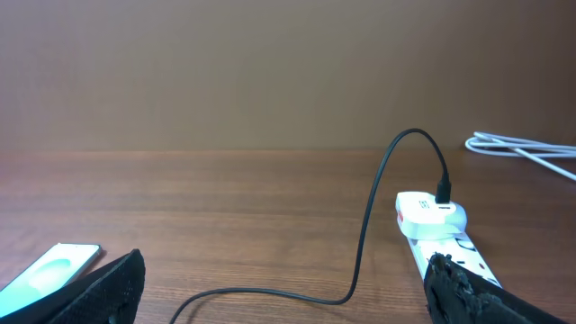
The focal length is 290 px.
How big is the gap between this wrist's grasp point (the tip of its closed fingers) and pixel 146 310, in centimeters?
26.7

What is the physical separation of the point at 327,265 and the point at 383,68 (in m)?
0.40

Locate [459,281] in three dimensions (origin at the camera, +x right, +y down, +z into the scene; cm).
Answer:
(4.7, 3.2, 7.7)

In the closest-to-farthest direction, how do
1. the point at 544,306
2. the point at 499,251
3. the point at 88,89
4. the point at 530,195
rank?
the point at 544,306
the point at 499,251
the point at 530,195
the point at 88,89

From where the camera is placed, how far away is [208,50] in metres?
0.57

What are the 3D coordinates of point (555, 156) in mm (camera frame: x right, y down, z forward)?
(503, -9, 538)

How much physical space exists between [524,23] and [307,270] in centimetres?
56.8

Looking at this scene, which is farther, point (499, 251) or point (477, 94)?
point (477, 94)

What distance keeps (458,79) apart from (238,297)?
55.0 cm

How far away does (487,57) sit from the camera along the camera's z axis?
1.764 feet

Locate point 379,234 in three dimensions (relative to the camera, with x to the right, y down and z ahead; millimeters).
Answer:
(122, 95, 378)

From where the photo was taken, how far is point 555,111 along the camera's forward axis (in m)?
0.57

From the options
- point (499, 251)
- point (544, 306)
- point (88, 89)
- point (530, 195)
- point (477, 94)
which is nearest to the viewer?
point (544, 306)

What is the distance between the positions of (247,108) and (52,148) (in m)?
0.50

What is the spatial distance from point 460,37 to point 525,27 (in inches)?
4.21

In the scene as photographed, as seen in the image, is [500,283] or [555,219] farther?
[555,219]

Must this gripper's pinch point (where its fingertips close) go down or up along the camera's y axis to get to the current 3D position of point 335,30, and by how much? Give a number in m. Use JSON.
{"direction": "up", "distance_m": 0.277}

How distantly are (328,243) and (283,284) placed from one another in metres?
0.08

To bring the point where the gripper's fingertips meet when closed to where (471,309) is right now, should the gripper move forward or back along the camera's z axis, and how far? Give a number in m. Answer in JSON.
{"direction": "back", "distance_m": 0.021}

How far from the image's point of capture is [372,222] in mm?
400

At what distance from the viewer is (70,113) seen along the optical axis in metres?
0.66

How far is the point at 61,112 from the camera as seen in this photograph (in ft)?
2.17

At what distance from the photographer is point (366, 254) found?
34.8 centimetres

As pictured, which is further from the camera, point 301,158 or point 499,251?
point 301,158

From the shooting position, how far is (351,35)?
540 millimetres

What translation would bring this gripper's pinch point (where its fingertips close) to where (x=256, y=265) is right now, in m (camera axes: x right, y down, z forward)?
(-0.033, 0.087, 0.245)

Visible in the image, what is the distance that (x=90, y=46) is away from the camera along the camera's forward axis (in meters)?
0.59
